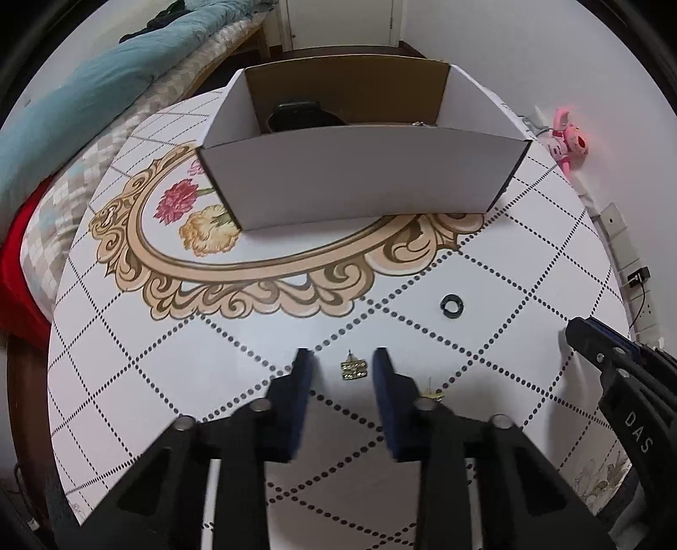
lens-to-point at <521, 147> distance - 10.2 cm
camera depth of the flat gold earring at pixel <354, 369> - 12.6 cm
the flat gold earring at pixel <354, 369> → the point at <372, 257> length - 6.4 cm
